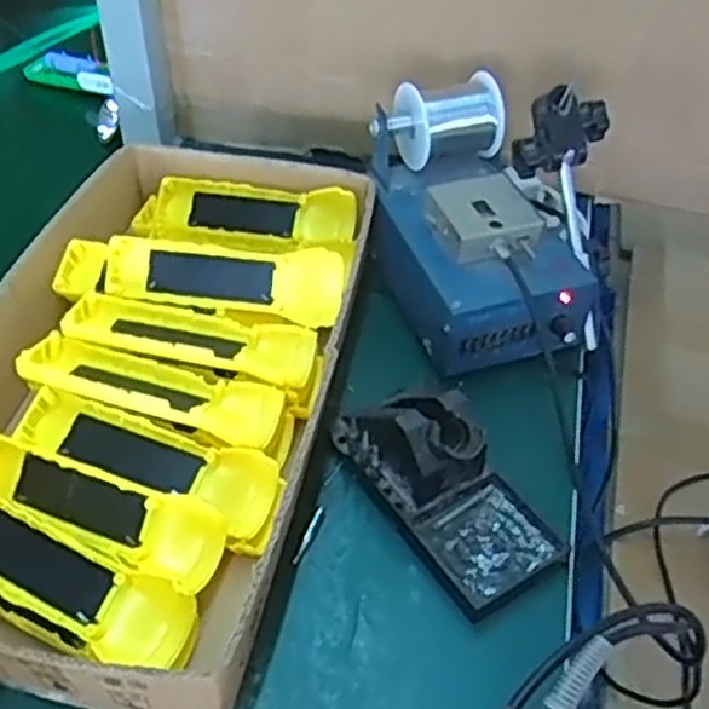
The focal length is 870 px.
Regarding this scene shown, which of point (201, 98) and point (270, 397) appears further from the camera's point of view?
point (201, 98)

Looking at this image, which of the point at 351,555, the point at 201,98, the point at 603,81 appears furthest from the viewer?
the point at 201,98

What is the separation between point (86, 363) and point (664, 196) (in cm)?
54.1

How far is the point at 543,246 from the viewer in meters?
0.628

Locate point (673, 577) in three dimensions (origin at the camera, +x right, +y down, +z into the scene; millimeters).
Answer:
(265, 185, 727)

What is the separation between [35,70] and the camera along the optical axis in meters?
0.962

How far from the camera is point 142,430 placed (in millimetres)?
531

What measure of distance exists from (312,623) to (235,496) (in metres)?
0.085

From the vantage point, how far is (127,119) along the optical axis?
81.4 centimetres

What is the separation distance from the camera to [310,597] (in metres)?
0.509

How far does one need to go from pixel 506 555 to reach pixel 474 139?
33.3 centimetres

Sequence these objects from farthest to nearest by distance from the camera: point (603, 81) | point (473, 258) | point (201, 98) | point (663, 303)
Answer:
point (663, 303) → point (201, 98) → point (603, 81) → point (473, 258)

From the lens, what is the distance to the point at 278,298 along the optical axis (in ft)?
1.972

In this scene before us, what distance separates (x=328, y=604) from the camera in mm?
507

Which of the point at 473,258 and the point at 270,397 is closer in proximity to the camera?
the point at 270,397

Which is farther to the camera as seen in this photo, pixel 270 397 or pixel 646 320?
pixel 646 320

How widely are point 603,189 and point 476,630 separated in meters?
0.470

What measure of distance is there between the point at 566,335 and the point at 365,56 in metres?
0.329

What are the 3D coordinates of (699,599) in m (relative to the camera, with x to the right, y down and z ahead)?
(0.281, 0.199, 0.712)

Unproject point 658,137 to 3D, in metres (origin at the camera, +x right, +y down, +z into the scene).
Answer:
(0.262, -0.187, 0.747)

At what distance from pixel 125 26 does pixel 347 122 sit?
217mm

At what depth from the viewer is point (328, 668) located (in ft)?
1.570

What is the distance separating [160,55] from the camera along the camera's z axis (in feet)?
2.588
